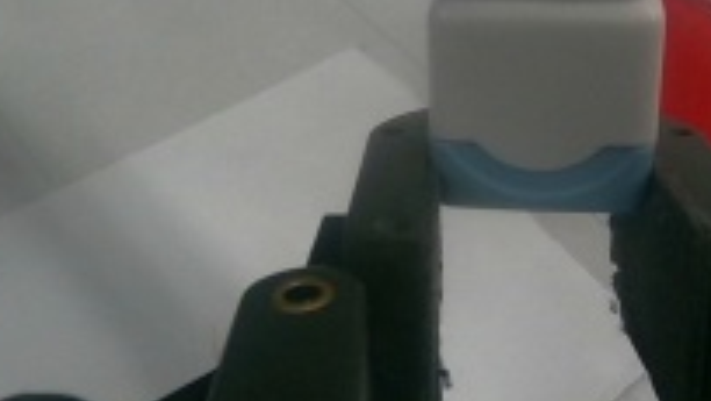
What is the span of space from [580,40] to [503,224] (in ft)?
0.35

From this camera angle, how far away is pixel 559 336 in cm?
15.5

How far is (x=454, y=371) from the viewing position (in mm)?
150

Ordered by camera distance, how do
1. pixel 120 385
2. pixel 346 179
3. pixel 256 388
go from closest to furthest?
pixel 256 388
pixel 120 385
pixel 346 179

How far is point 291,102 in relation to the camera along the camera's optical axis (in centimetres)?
18.8

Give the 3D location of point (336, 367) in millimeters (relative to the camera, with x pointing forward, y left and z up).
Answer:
(61, 1, -13)

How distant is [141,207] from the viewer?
0.552 ft

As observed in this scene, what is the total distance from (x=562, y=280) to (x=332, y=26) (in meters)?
0.09

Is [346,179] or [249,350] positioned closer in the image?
[249,350]

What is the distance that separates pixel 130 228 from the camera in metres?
0.17

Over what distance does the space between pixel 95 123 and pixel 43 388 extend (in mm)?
62

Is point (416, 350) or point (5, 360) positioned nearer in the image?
point (416, 350)

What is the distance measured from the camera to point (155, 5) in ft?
0.68

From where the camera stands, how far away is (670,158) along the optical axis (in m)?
0.08

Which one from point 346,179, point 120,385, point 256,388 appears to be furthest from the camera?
point 346,179

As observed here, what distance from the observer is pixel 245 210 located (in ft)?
0.56

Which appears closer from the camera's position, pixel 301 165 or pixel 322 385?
pixel 322 385

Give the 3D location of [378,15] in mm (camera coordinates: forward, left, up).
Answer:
(211, -7, 52)

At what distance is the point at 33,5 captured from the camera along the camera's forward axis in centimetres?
20.3

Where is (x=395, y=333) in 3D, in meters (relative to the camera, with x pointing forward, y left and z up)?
(0.073, -0.004, -0.012)

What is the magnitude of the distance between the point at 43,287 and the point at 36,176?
28 mm

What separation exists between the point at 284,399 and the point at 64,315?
0.11 metres

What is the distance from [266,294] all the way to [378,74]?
13.3cm
